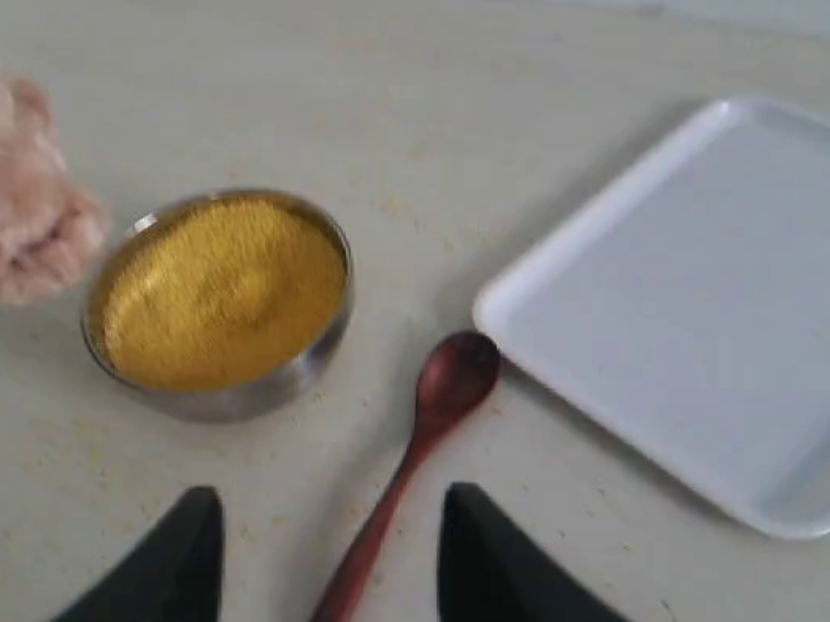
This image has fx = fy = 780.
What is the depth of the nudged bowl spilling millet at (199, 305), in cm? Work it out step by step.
Real size: about 13.0 cm
Endpoints: (109, 364), (320, 228)
Size in the image = sqrt((320 - 109)^2 + (364 - 228)^2) = 251 px
Depth = focal length * real size / size in the image = 780 * 13.0 / 251 = 40.4 cm
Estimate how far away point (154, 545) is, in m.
0.095
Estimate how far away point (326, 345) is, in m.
0.370
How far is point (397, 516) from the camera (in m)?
0.370
